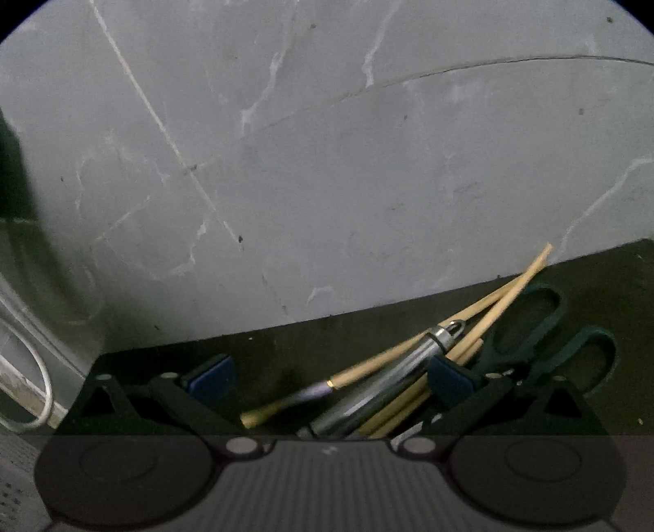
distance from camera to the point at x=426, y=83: 0.12 meters
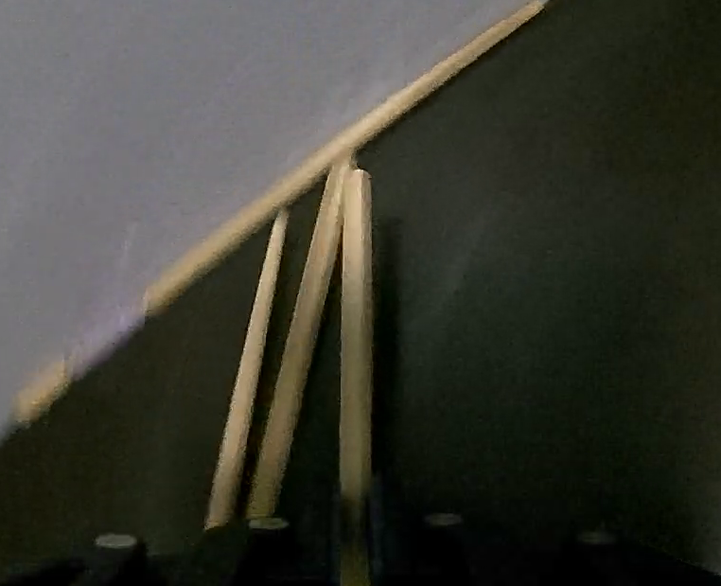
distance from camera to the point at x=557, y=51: 0.21 meters
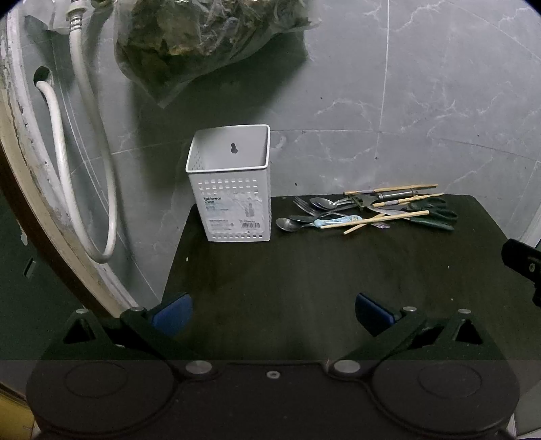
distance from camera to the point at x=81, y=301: 0.47 meters
